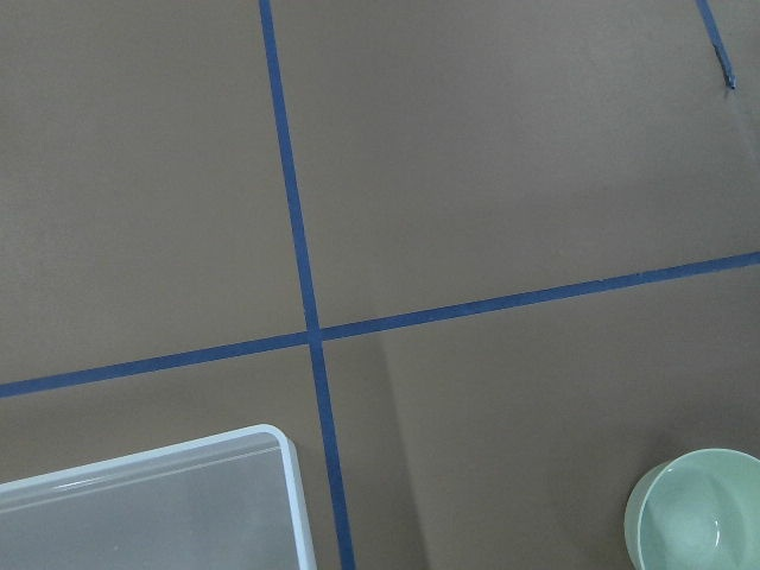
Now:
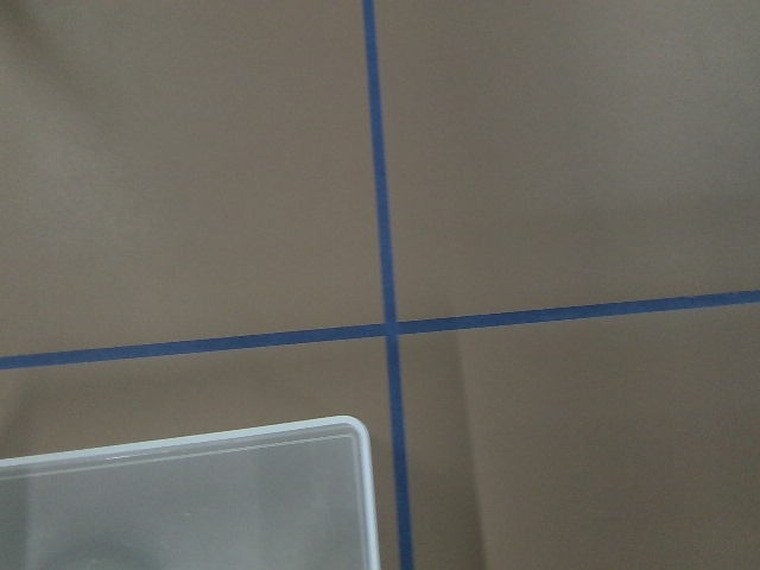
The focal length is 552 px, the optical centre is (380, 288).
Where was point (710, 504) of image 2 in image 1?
[636, 477]
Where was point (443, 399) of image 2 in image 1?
[371, 401]
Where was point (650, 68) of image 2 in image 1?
[544, 67]
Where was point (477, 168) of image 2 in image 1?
[389, 171]
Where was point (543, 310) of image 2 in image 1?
[462, 305]
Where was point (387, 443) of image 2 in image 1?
[318, 451]
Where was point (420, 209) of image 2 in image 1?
[336, 215]
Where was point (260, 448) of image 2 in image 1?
[188, 470]
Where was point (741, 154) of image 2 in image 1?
[635, 143]
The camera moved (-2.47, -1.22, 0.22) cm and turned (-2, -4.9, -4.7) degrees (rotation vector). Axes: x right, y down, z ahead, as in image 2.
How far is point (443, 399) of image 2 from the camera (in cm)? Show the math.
Match in image 1: (371, 401)
Lens distortion: small
With the camera's turn undone = (371, 401) rotated by (2, 4.9, 4.7) degrees = (410, 382)
Shift in x = 410 - 443 = -33 px
Pixels from centre = 410 - 380 = 30 px
Depth = (focal length * move right - pixels from centre * move ahead) / shift = (552 * (-2.47) - 30 * 0.22) / (-33) = (-1363.44 - 6.6) / (-33) = -1370.04 / (-33) = 41.5 cm
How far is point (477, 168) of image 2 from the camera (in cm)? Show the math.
Match in image 1: (389, 171)
Lens distortion: small
With the camera's turn undone = (389, 171) rotated by (2, 4.9, 4.7) degrees = (447, 153)
Shift in x = 447 - 477 = -30 px
Pixels from centre = 447 - 380 = 67 px
Depth = (focal length * move right - pixels from centre * move ahead) / shift = (552 * (-2.47) - 67 * 0.22) / (-30) = (-1363.44 - 14.74) / (-30) = -1378.18 / (-30) = 45.9 cm
